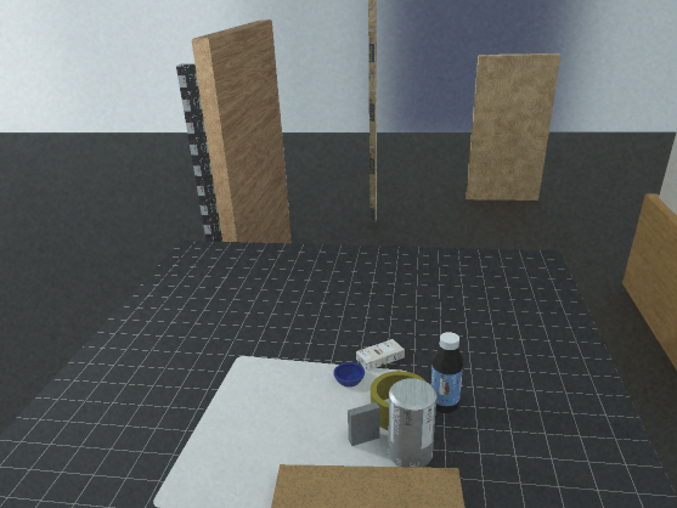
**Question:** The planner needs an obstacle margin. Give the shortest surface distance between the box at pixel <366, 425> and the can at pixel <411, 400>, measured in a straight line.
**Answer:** 2 cm

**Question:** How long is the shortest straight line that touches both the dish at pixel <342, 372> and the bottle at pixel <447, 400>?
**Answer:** 12 cm

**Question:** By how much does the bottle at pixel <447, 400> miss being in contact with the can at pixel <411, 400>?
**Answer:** 8 cm

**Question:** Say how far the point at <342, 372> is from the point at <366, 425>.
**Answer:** 17 cm

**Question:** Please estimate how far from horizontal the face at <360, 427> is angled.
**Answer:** 90 degrees

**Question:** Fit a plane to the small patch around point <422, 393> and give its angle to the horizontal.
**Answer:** 0 degrees

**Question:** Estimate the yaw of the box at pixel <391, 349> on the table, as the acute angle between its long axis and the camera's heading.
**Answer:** 64 degrees

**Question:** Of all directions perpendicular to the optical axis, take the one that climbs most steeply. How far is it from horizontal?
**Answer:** 64 degrees

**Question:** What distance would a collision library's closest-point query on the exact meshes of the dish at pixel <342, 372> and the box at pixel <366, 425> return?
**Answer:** 11 cm

